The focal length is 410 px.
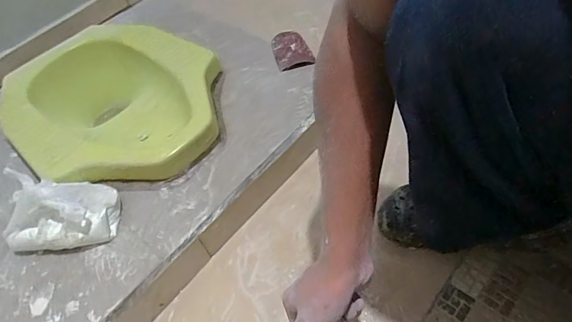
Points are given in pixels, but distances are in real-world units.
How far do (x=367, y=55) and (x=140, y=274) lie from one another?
0.41 m

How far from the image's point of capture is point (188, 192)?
64.1 cm

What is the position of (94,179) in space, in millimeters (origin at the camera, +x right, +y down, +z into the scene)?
(-310, 30, 660)

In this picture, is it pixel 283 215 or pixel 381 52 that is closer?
pixel 381 52

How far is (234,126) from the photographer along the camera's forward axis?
0.71m

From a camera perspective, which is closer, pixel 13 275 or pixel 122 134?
pixel 13 275

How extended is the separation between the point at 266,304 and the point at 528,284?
37.2 centimetres

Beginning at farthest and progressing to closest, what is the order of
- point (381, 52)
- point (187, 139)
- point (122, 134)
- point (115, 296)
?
point (122, 134)
point (187, 139)
point (115, 296)
point (381, 52)

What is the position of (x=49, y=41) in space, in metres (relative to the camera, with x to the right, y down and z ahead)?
(-0.540, -0.272, 0.932)

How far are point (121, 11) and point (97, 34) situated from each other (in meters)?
0.14

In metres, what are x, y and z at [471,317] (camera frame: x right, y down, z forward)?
(0.252, 0.212, 0.555)

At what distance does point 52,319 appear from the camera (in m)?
0.54

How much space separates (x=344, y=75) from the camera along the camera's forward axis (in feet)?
1.32

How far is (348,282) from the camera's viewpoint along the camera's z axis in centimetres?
42.0

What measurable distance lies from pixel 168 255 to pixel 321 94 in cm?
32.8

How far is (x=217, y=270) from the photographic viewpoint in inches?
24.93

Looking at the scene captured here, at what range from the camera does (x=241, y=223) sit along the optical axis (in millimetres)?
664

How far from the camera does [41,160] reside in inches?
25.68

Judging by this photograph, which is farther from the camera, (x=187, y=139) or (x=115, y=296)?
(x=187, y=139)

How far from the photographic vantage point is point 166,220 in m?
0.61

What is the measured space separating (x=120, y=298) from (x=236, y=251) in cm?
17.9

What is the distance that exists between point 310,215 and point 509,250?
300 mm

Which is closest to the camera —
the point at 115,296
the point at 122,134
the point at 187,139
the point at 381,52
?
the point at 381,52
